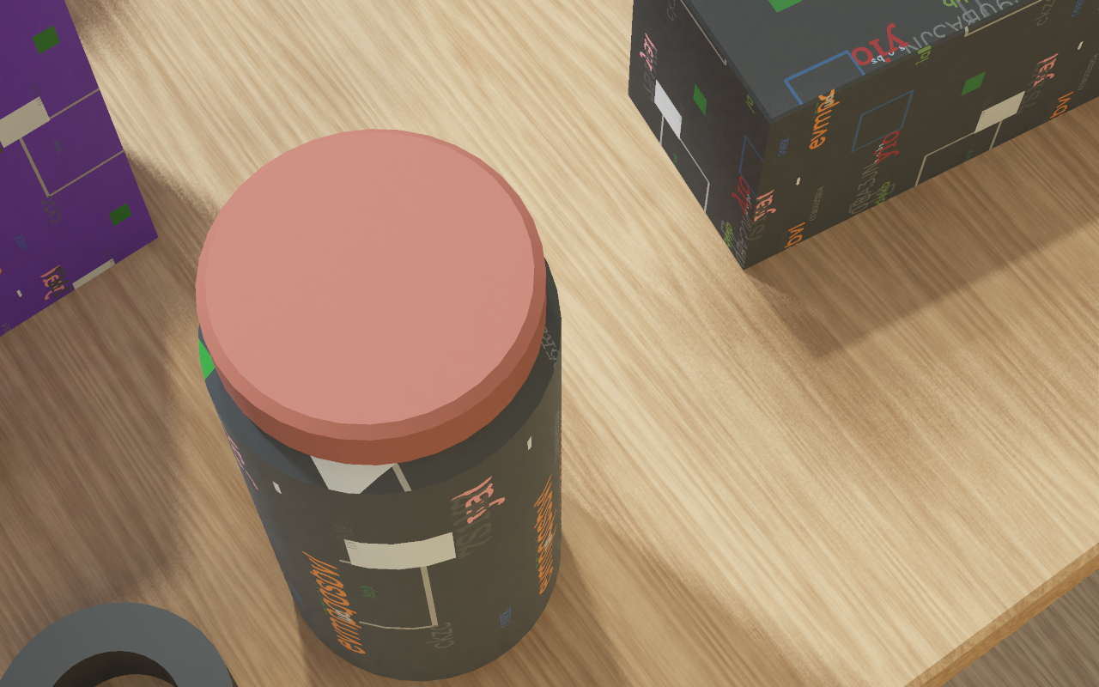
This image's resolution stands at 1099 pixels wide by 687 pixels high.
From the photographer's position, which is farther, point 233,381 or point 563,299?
point 563,299

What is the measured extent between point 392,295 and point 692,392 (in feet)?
0.539

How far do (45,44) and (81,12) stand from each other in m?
0.123

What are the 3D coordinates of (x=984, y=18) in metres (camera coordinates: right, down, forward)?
(0.099, -0.074, 0.436)

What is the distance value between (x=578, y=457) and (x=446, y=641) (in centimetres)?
7.2

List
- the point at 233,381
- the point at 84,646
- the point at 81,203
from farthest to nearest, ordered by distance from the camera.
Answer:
1. the point at 81,203
2. the point at 84,646
3. the point at 233,381

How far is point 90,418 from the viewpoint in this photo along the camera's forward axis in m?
0.472

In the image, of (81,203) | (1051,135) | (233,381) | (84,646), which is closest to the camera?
(233,381)

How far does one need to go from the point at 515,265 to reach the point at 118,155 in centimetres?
16.4

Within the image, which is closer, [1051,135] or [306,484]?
[306,484]

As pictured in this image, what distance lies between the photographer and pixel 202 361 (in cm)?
34.0

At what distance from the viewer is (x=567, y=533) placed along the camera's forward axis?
18.03 inches

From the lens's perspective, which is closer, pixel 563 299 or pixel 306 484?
pixel 306 484

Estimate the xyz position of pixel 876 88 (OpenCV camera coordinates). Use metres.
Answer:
(0.075, -0.058, 0.436)

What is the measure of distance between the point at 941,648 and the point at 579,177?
0.153 metres

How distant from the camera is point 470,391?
0.316m

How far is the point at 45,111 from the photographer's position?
16.67 inches

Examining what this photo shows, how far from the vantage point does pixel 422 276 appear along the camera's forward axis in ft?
1.065

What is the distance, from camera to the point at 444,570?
14.59 inches

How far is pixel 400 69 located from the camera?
1.691 ft

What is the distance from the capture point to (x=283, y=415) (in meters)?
0.315

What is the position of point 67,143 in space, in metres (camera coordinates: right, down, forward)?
(-0.111, -0.046, 0.438)

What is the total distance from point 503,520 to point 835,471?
0.128m
